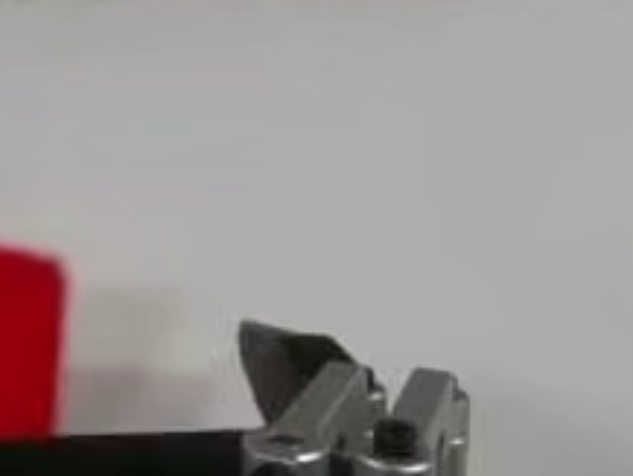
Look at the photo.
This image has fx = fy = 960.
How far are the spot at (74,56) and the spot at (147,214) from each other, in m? roughly 0.156 m
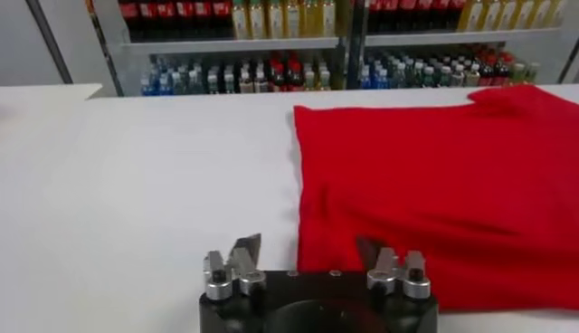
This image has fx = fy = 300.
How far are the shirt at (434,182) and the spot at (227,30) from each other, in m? roughly 1.109 m
